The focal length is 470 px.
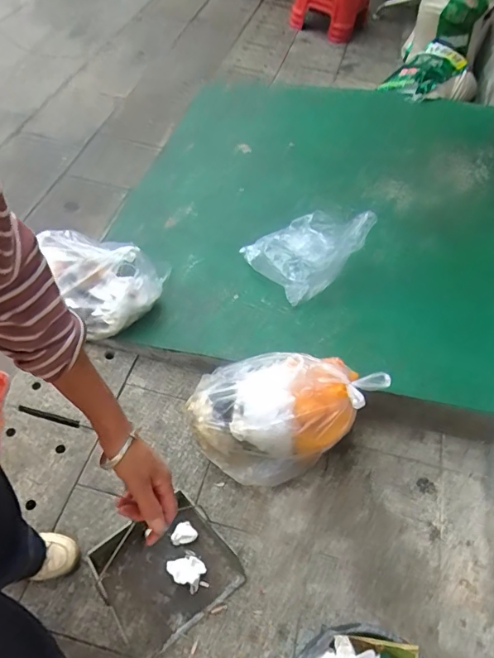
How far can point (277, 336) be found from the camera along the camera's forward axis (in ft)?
4.220

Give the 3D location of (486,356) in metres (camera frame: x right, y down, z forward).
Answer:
(0.612, 0.070, 1.195)

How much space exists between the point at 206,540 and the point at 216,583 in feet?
0.290

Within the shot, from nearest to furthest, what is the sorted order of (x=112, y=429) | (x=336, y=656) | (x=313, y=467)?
(x=112, y=429)
(x=336, y=656)
(x=313, y=467)

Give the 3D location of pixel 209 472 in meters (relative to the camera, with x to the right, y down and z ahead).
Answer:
(-0.091, 0.350, 1.142)

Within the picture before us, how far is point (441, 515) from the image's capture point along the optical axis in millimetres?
1111

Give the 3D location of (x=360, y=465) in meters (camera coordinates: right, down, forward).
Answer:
(0.287, 0.345, 1.177)

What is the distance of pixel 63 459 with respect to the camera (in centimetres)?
116.3

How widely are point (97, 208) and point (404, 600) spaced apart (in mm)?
1481

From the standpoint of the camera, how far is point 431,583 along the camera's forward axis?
3.363 feet

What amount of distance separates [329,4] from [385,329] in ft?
6.033

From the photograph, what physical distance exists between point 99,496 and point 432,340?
91.9 centimetres

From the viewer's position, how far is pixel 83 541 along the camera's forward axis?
3.434 feet

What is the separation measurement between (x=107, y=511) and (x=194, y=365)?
416mm

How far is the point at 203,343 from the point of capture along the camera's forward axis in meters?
1.405

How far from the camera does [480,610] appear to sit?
1005 millimetres

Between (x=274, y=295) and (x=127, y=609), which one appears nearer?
(x=127, y=609)

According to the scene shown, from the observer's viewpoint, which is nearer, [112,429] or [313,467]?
[112,429]

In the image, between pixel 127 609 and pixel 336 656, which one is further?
pixel 127 609

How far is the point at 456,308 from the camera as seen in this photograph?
4.159 feet

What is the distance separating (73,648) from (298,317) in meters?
0.905

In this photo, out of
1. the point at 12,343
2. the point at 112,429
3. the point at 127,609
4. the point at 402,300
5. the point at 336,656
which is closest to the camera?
the point at 12,343

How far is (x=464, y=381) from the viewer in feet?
3.803
